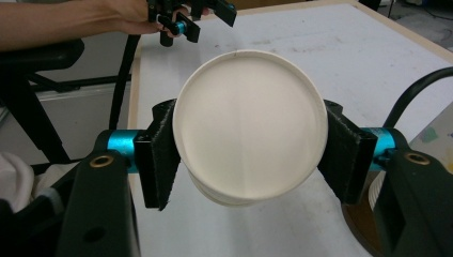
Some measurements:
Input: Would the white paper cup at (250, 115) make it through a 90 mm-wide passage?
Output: Yes.
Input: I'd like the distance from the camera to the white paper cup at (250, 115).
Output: It's roughly 3.7 in from the lens.
